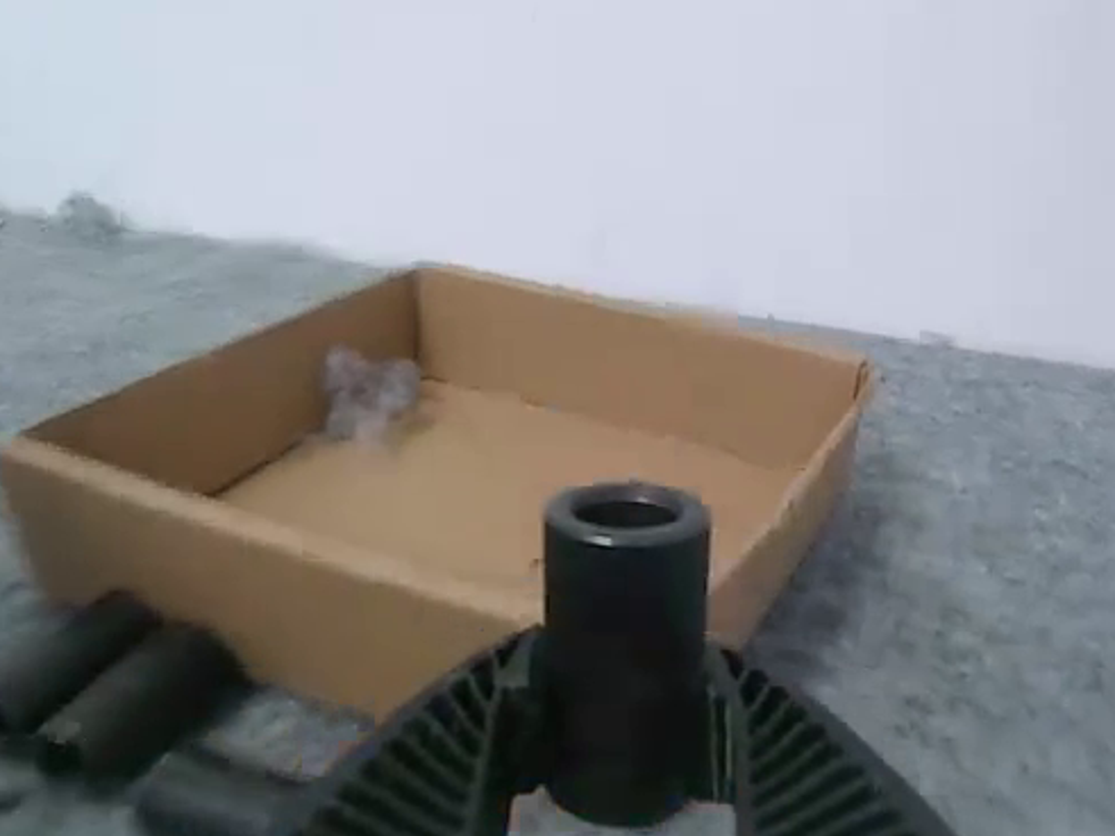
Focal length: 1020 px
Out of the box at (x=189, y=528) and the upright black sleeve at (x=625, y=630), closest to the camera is the upright black sleeve.
